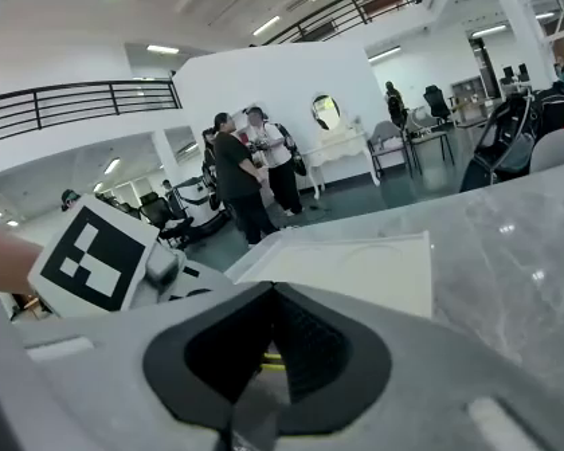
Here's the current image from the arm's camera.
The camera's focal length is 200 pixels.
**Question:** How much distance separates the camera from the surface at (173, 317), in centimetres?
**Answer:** That's 7.1 centimetres.

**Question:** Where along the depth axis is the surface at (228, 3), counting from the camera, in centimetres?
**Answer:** 369.9 centimetres from the camera.

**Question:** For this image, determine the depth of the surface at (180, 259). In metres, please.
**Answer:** That's 0.178 metres.

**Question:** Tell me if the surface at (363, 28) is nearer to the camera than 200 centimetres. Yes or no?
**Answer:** No

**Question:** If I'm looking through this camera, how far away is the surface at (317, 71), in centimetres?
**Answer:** 249.2 centimetres from the camera.

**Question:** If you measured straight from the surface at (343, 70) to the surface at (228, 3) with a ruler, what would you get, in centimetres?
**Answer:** Close to 515.0 centimetres.

